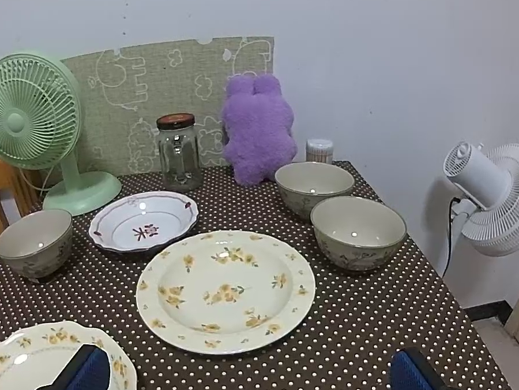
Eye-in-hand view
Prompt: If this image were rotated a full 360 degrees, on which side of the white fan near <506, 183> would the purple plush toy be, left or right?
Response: Left

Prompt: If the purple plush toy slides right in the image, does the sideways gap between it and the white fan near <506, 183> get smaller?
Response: Yes

